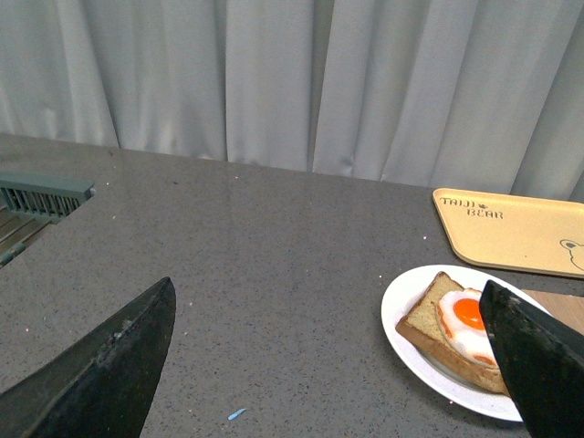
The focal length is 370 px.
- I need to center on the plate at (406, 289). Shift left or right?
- For the plate at (406, 289), it's right.
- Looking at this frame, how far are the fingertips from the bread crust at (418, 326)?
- The bread crust at (418, 326) is 319 mm away.
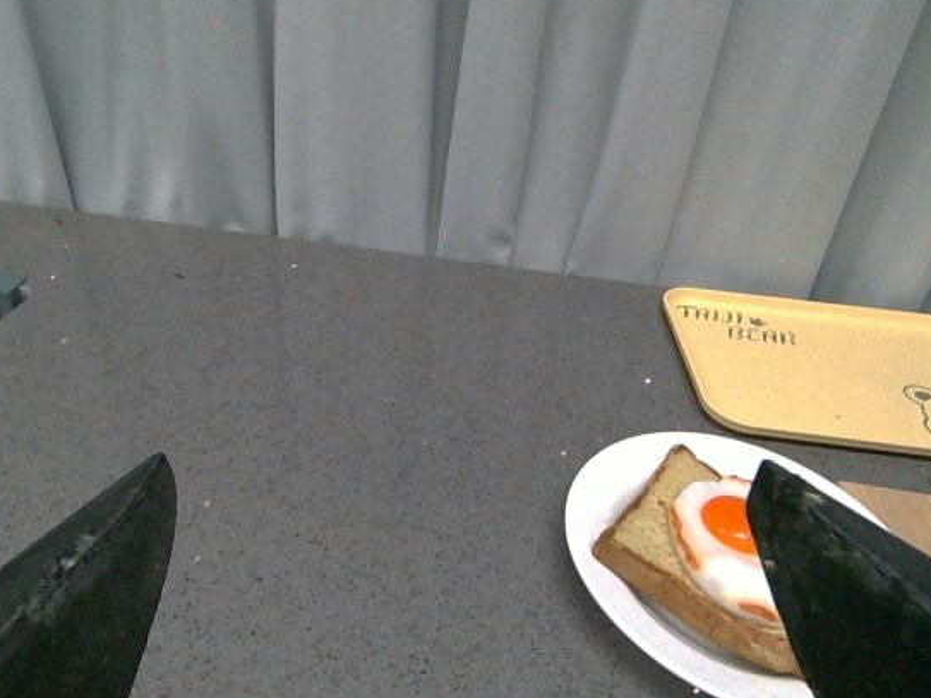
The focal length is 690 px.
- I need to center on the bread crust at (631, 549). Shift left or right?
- For the bread crust at (631, 549), it's right.
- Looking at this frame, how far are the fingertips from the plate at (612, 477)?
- The plate at (612, 477) is 374 mm away.
